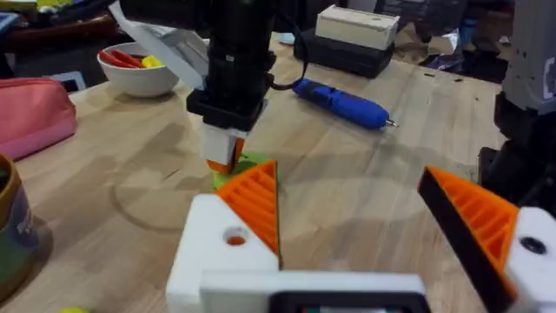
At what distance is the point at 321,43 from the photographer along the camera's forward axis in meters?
0.798

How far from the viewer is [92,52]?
3.093 m

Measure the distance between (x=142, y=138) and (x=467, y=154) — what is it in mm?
537

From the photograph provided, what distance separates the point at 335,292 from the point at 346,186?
354 millimetres

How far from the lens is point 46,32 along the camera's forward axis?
122.3 cm

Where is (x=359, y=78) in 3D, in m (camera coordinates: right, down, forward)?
(0.204, -0.198, 0.773)

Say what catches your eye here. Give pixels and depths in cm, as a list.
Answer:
- white bowl (148, 74): 54.6 cm

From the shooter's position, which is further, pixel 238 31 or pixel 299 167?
pixel 299 167

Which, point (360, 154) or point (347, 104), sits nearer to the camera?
point (360, 154)

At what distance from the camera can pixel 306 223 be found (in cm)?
38.2

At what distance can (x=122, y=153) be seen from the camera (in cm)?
46.4

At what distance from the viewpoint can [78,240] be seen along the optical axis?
337mm

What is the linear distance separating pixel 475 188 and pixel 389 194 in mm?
271

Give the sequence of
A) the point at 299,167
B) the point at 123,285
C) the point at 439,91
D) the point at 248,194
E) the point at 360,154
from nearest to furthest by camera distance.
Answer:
1. the point at 248,194
2. the point at 123,285
3. the point at 299,167
4. the point at 360,154
5. the point at 439,91

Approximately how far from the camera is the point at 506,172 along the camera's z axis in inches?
16.06

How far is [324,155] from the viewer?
0.500m

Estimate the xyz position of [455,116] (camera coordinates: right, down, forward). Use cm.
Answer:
(37.0, -9.0, 65.0)

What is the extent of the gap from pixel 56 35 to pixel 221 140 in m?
1.320
